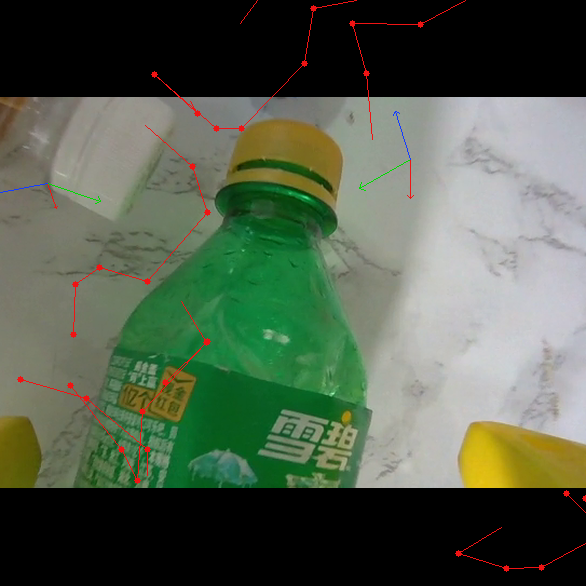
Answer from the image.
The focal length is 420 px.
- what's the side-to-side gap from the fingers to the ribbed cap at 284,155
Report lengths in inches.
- Right 0.3 inches
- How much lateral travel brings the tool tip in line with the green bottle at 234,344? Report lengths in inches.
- Left 0.1 inches
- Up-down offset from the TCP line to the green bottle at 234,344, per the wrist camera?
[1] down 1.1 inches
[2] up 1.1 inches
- 2
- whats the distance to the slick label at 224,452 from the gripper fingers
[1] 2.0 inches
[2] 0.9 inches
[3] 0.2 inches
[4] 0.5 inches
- 2
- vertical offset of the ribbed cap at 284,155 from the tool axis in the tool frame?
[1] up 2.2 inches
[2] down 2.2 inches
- 1
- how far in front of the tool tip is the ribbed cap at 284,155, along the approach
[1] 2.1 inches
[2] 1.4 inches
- 2
